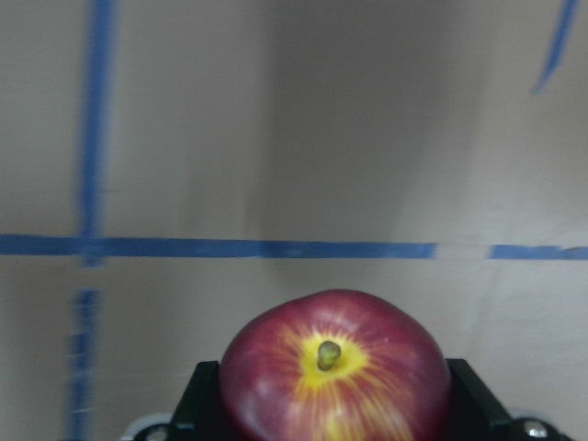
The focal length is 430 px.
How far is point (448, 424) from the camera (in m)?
0.130
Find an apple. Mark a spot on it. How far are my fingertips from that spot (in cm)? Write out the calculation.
Where the fingertips would meet: pixel (329, 375), depth ≈ 16.0 cm
Apple: pixel (333, 365), depth ≈ 13.5 cm
Ahead = object depth - fingertip depth = 13.5 - 16.0 = -2.5 cm
Right of the fingertips ≈ -0.1 cm
Down from the fingertips ≈ -1.2 cm
Straight-line distance = √(ahead² + right² + down²) = √((-2.5)² + (-0.1)² + (-1.2)²) = 2.8 cm
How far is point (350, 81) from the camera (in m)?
0.218
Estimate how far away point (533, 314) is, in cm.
30.3
